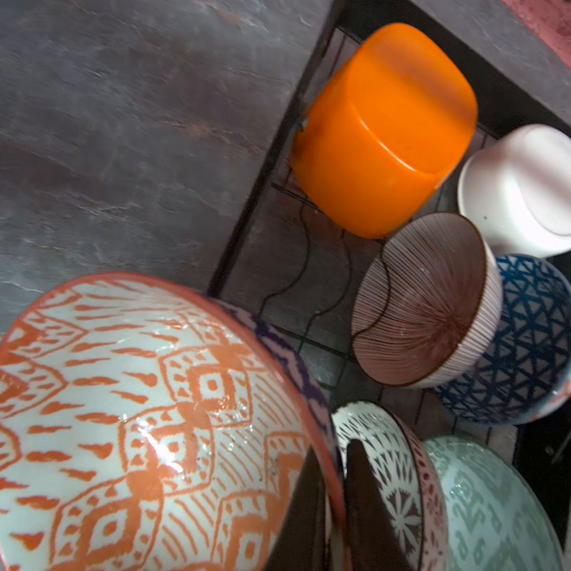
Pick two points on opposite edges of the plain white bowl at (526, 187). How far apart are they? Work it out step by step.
True size ~ 9.8 cm
Edge pixels: (497, 140), (560, 254)
Size in pixels = sqrt((560 - 497)**2 + (254 - 140)**2) = 130 px
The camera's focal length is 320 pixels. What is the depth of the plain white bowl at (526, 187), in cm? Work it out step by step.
Depth = focal length * true size / size in pixels = 320 * 9.8 / 130 = 24.1 cm
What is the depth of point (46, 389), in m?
0.11
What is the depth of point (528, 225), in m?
0.24
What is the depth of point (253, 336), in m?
0.07
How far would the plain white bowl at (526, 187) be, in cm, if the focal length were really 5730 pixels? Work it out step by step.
Depth = focal length * true size / size in pixels = 5730 * 9.8 / 130 = 432.0 cm
